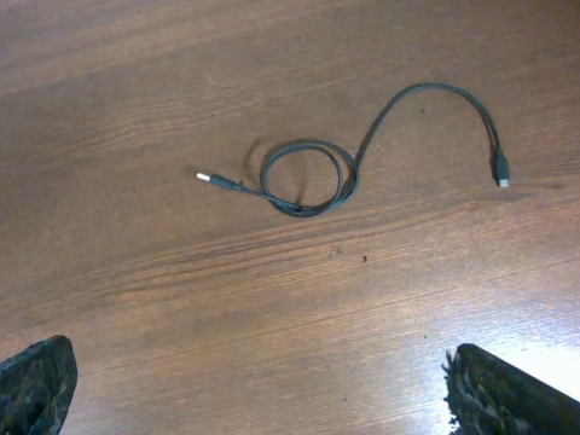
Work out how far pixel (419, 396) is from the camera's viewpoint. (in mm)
387

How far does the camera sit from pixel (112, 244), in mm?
411

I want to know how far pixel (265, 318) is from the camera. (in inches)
15.7

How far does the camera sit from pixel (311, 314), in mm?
400

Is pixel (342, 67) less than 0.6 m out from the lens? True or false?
true

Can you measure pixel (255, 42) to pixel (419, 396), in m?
0.419

